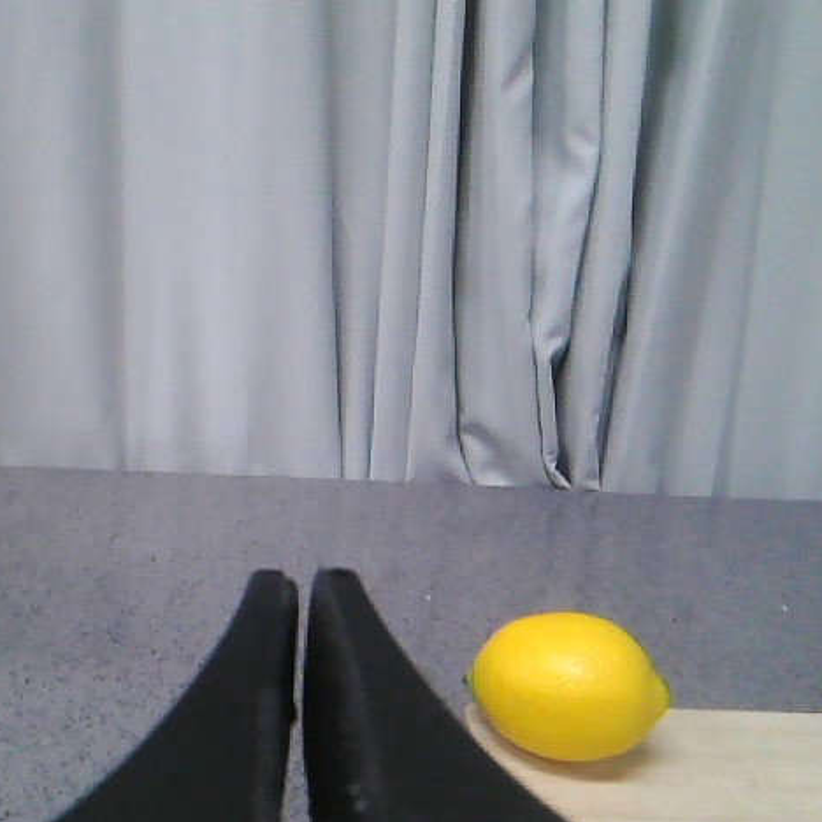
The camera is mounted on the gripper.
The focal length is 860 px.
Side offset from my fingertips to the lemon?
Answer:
12.1 centimetres right
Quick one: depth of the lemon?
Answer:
39.7 centimetres
